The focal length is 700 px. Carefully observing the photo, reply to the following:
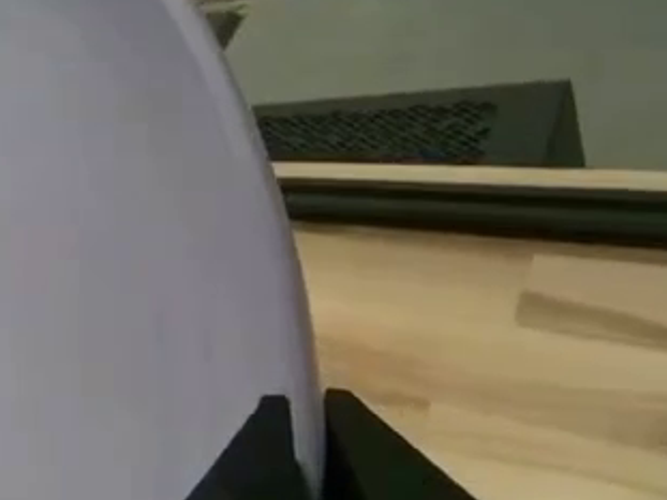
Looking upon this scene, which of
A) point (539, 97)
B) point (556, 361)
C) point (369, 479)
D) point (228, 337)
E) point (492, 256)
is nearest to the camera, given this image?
point (369, 479)

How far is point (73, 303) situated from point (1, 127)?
43 mm

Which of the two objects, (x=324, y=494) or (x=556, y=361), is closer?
(x=324, y=494)

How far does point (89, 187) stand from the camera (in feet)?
0.470

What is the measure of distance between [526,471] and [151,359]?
8.95 inches

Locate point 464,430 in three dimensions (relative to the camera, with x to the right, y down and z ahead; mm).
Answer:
(61, 87, 340)

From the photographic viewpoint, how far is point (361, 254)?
42.6 centimetres

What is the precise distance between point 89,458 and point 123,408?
16mm

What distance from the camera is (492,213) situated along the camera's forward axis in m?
0.390

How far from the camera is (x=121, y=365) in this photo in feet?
0.482

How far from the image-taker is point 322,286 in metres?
0.423

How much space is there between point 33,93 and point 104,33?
0.99 inches

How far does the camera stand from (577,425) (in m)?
0.323

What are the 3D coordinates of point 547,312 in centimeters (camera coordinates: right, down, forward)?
(10.4, 3.2, 36.1)

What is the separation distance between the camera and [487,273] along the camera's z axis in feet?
1.264

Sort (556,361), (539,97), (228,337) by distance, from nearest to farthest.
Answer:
(228,337) → (556,361) → (539,97)

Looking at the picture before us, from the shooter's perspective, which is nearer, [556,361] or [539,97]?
[556,361]

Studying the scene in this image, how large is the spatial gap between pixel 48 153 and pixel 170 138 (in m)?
0.035

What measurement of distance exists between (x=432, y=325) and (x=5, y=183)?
26.6 cm

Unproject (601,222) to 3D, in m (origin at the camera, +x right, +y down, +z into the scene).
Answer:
(0.128, -0.012, 0.365)

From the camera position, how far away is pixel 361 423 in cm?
9.6

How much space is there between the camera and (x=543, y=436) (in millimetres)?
325

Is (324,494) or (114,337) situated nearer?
(324,494)
